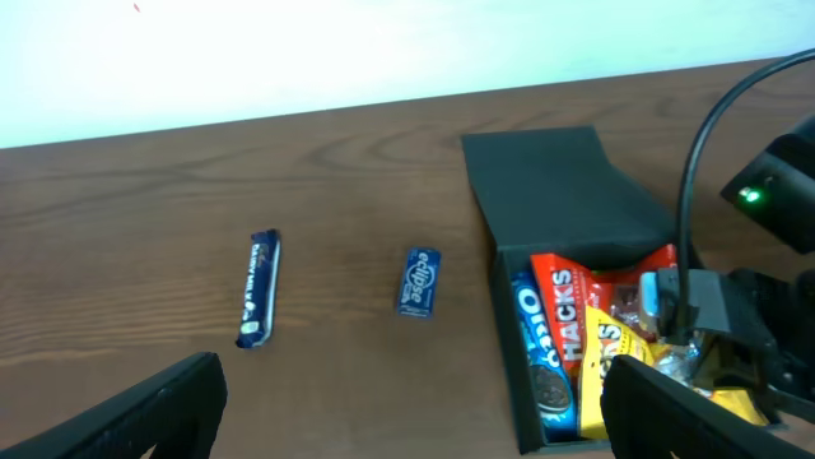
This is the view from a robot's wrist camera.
(1) I'm about to grab the blue Cadbury Dairy Milk bar near column 420, row 276. How wide is it?
Solution: 3.8 centimeters.
(2) Quick question, how long is the blue Cadbury Dairy Milk bar near column 420, row 276?
Solution: 7.9 centimeters.
(3) Between the Oreo bar near column 264, row 259 and the blue Cadbury Dairy Milk bar near column 420, row 276, what's the distance?
Solution: 18.5 centimeters.
